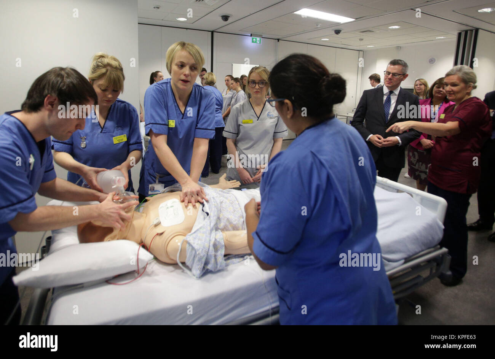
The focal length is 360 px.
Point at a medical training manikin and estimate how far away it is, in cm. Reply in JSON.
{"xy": [184, 229], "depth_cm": 180.7}
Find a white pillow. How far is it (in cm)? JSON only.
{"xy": [84, 264], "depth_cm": 147.6}
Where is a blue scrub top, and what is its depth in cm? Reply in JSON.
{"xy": [323, 230], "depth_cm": 113.3}
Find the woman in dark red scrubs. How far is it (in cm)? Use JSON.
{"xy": [455, 160], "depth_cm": 246.8}
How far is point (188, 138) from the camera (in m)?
2.237
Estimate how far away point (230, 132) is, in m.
2.716
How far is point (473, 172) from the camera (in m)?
2.425
